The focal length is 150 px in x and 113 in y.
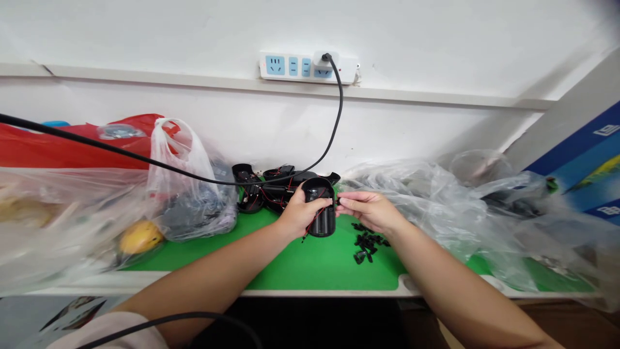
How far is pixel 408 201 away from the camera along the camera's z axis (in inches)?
11.87

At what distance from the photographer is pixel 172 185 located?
27.1 centimetres

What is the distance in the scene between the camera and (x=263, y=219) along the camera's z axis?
1.254ft

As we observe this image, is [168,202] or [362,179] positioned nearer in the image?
[168,202]

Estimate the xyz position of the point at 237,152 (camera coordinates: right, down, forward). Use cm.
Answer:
(-24.0, -9.3, 48.2)

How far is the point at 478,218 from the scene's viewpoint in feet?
0.848

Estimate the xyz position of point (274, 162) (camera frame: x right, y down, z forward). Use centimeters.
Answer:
(-13.0, -5.3, 51.0)

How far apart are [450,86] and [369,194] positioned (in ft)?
1.203

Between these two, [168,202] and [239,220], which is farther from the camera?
[239,220]

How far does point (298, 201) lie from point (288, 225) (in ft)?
0.190

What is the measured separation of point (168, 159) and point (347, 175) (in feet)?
1.455

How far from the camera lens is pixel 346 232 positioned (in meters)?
0.352

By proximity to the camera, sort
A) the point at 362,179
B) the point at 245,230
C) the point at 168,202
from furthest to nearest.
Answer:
the point at 362,179, the point at 245,230, the point at 168,202

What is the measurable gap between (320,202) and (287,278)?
0.643 feet

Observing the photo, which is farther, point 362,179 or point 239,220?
point 362,179

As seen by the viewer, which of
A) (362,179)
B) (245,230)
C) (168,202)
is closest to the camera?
(168,202)

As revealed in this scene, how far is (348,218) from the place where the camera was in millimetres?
392

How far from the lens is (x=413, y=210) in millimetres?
302

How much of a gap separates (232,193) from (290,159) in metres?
0.217

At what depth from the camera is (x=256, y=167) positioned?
52.2cm

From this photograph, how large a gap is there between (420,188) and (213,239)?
0.554 metres

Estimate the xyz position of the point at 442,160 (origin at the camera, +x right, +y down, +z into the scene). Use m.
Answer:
(0.414, -0.061, 0.491)

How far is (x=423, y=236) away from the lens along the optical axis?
0.252m
